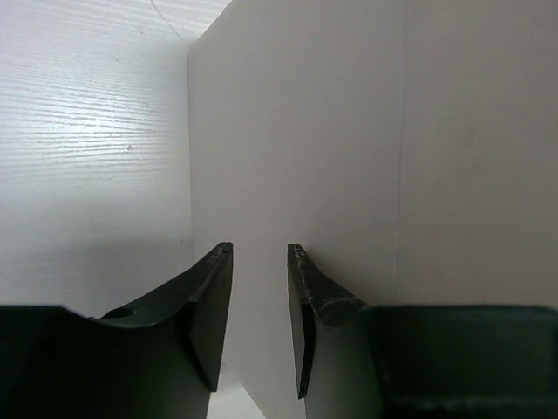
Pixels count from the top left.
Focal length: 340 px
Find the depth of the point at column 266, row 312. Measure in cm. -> 19 cm
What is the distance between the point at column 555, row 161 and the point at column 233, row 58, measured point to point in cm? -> 17 cm
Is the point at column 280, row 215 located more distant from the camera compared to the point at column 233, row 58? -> no
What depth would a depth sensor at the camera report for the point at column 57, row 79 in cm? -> 25 cm
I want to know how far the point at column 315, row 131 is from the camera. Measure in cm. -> 14 cm
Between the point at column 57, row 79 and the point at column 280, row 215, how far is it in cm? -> 20 cm
